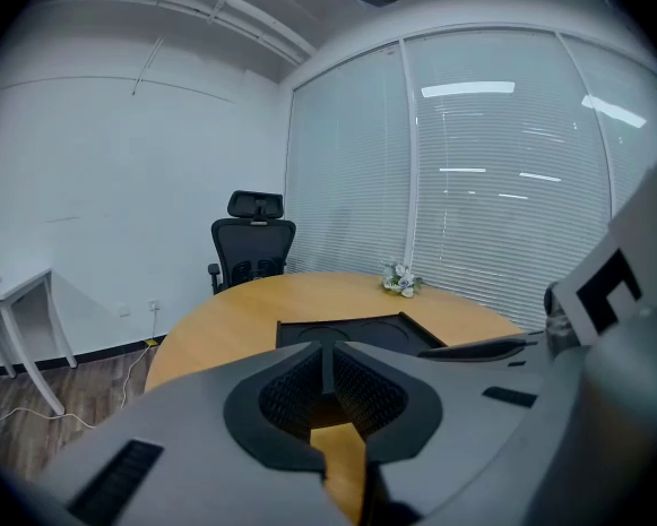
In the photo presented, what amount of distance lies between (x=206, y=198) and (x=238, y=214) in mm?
568

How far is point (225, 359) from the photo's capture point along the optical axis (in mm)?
248

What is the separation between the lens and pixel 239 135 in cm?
117.6

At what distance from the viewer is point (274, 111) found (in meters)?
1.328

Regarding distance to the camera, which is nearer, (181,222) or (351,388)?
(351,388)

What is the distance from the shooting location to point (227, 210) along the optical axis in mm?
850

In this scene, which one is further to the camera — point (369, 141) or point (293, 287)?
point (369, 141)

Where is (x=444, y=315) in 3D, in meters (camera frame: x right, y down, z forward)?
(0.353, 0.158, 0.448)

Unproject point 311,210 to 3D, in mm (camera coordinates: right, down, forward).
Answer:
(-128, -395, 1255)

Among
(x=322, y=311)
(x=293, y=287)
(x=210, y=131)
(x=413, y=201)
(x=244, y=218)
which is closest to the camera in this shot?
(x=322, y=311)

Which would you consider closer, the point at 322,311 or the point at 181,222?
the point at 322,311

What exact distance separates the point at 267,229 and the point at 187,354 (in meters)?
0.826

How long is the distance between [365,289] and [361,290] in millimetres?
23

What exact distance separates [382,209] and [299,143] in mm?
964

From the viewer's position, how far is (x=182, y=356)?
22.7 centimetres

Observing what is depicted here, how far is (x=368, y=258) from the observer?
40.01 inches

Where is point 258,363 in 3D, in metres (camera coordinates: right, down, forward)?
(-0.034, 0.048, 0.072)

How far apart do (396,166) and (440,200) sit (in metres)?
0.309

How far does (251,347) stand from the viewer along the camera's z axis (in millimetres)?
289

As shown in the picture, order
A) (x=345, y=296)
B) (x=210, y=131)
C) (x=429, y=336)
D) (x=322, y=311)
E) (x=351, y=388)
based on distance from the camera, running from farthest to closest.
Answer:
(x=210, y=131), (x=345, y=296), (x=322, y=311), (x=429, y=336), (x=351, y=388)

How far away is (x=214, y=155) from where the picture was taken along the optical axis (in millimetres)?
1078

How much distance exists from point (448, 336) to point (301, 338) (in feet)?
1.152

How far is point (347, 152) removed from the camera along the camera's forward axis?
1.003 m
